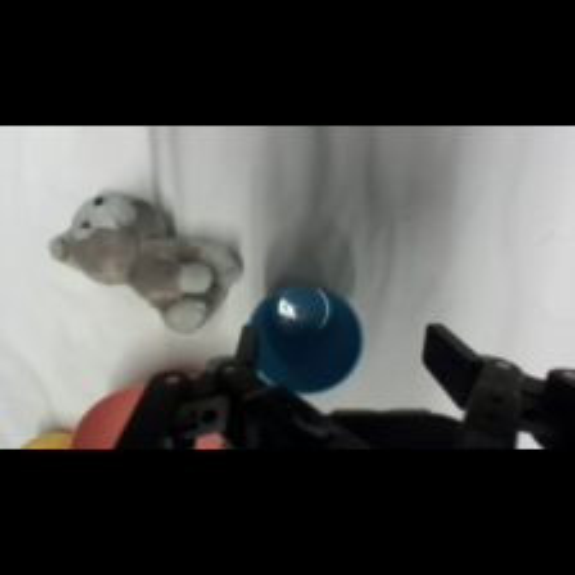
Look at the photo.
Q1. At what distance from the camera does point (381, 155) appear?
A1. About 256 millimetres.

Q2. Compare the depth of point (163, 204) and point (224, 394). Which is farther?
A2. Point (163, 204).

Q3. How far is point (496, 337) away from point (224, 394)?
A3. The distance is about 278 millimetres.

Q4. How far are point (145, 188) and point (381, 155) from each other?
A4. Around 204 millimetres.

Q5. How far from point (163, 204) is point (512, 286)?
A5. Just about 315 millimetres.

